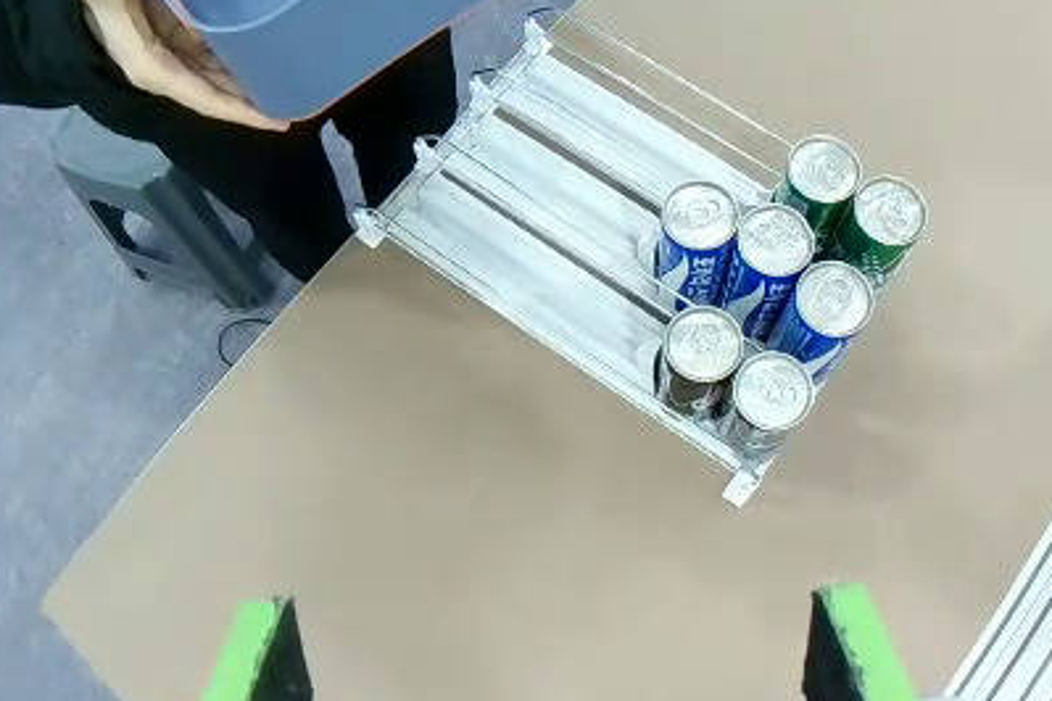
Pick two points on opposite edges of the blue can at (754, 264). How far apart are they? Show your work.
Actual span: about 4.6 cm
Edge pixels: (733, 253), (793, 285)
Apparent span = sqrt((793 - 733)^2 + (285 - 253)^2) = 68 px
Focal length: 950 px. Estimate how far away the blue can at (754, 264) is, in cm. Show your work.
Depth = focal length * actual span / apparent span = 950 * 4.6 / 68 = 64.3 cm
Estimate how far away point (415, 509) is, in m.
0.700
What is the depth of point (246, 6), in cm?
54.8
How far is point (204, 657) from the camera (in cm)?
66.7
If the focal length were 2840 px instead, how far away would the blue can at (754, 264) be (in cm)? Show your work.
Depth = focal length * actual span / apparent span = 2840 * 4.6 / 68 = 192.1 cm
